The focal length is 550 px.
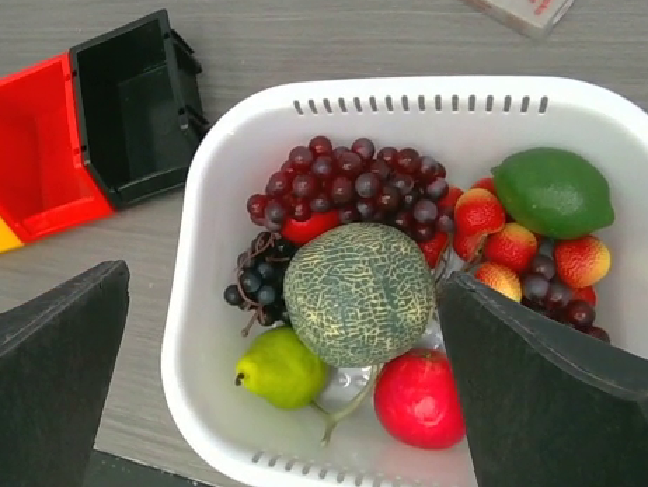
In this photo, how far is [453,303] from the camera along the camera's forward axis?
0.139 m

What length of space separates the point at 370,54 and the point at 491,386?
1.669ft

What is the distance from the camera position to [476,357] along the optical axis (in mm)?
123

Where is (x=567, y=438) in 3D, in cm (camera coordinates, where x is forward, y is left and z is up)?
(8.5, -3.6, -2.9)

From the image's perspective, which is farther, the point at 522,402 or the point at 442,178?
the point at 442,178

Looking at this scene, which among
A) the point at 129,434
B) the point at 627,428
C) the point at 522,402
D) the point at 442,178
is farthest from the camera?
the point at 129,434

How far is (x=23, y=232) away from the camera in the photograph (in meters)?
0.583

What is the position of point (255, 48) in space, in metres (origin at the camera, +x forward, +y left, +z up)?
(0.602, 0.077, 0.219)

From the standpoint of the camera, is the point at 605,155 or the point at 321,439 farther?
the point at 321,439

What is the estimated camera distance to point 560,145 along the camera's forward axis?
413 mm

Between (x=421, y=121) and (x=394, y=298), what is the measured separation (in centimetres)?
13.5

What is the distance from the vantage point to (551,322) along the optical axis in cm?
10.7

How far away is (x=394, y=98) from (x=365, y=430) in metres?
0.265

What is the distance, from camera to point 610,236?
16.59 inches

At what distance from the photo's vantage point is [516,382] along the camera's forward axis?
10.2 centimetres

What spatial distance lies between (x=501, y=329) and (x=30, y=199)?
0.626 metres

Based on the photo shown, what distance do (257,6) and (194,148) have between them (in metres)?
0.202

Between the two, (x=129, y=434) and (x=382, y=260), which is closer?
(x=382, y=260)

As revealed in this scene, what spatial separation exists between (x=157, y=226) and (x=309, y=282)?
249 millimetres

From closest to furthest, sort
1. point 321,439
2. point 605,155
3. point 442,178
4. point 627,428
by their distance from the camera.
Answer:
point 627,428, point 605,155, point 321,439, point 442,178

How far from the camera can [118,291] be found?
139mm

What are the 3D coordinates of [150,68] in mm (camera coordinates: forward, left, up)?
(617, 202, 204)

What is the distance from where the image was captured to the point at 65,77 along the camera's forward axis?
1.838 feet
